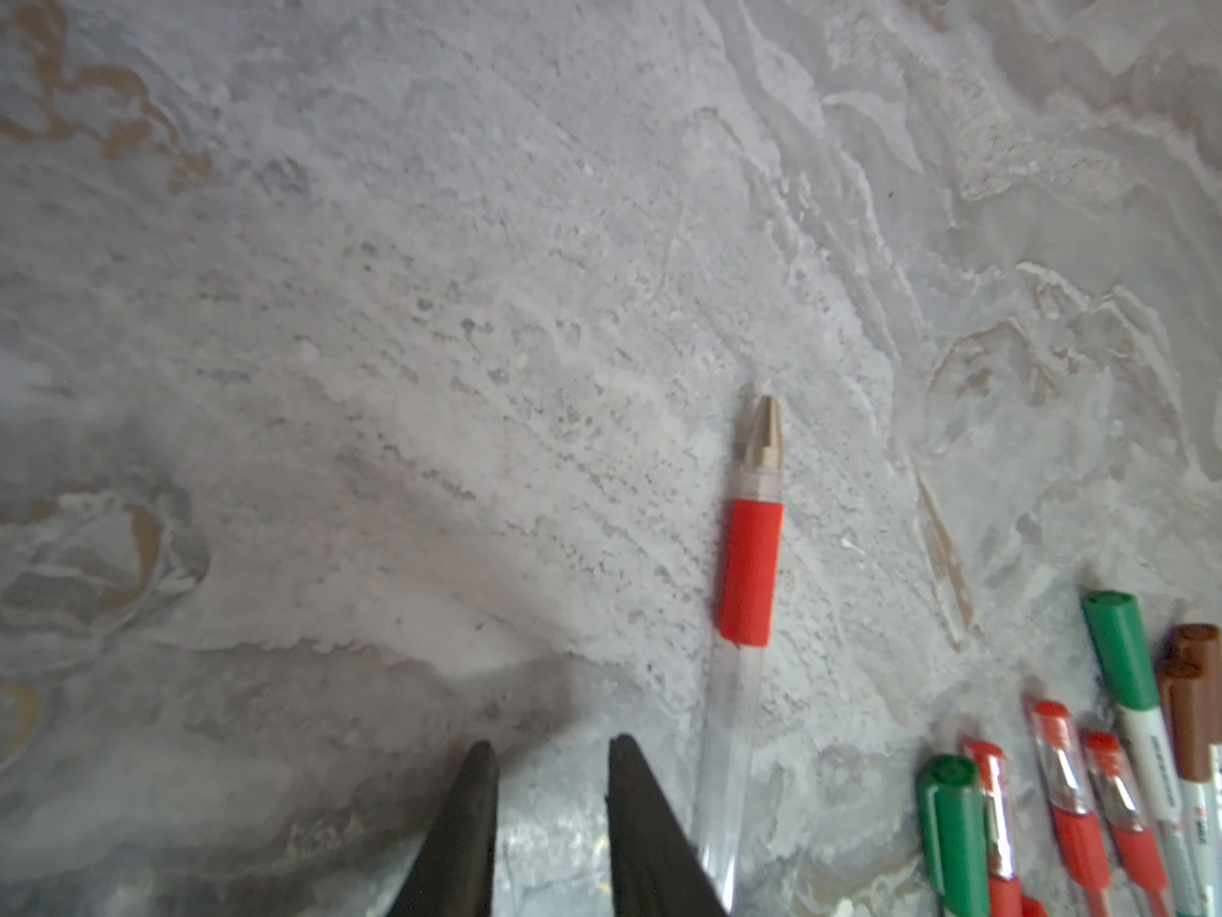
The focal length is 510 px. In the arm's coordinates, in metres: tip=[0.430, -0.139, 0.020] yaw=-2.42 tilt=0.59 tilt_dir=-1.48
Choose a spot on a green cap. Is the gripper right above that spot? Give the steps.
Green cap: at (1113, 616)
Going straight down, the gripper lands at: (531, 748)
Gap right in the image ≈ 0.199 m
Gap up in the image ≈ 0.008 m
Image right, in the arm's axes = (cos(yaw), sin(yaw)) = (cos(-2.42), sin(-2.42)) = (-0.751, -0.661)
Image up, in the arm's axes = (-sin(yaw), cos(yaw)) = (0.661, -0.751)
Move = gap right · image right + gap up · image up = 0.199 · (-0.751, -0.661) + 0.008 · (0.661, -0.751) = (-0.144, -0.138) m
New position = tip + move = (0.430, -0.139) + (-0.144, -0.138) = (0.286, -0.277) m
Length of the move = √((-0.144)² + (-0.138)²) = 0.199 m
Lined up (within 0.02 m)? 0.199 ≥ 0.02, so no
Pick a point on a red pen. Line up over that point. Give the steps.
Red pen: at (1062, 766)
Going straight down, the gripper lands at: (531, 748)
Gap right in the image ≈ 0.178 m
Gap up in the image ≈ -0.035 m
Image right, in the arm's axes = (cos(yaw), sin(yaw)) = (cos(-2.42), sin(-2.42)) = (-0.751, -0.661)
Image up, in the arm's axes = (-sin(yaw), cos(yaw)) = (0.661, -0.751)
Move = gap right · image right + gap up · image up = 0.178 · (-0.751, -0.661) + (-0.035) · (0.661, -0.751) = (-0.157, -0.091) m
New position = tip + move = (0.430, -0.139) + (-0.157, -0.091) = (0.273, -0.230) m
Length of the move = √((-0.157)² + (-0.091)²) = 0.181 m
Already lined up (within 0.02 m)? 0.181 ≥ 0.02, so no
